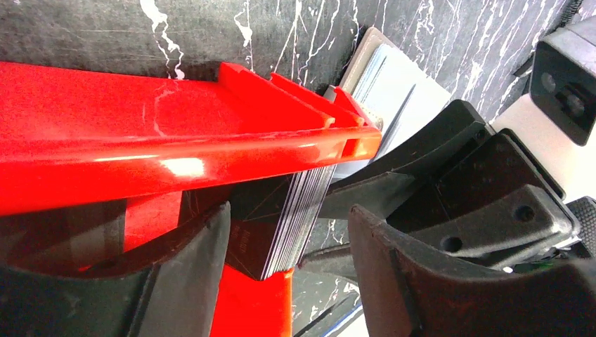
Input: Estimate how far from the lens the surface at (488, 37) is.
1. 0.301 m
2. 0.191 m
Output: 1
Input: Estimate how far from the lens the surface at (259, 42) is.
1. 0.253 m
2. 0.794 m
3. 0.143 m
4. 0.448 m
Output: 3
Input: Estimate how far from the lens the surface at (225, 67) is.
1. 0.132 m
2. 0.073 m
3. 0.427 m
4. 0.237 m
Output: 1
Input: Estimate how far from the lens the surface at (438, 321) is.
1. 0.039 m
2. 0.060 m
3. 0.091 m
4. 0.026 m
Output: 2
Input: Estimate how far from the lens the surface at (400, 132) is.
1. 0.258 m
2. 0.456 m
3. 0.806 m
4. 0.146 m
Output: 1
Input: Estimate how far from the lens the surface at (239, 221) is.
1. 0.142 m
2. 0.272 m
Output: 1
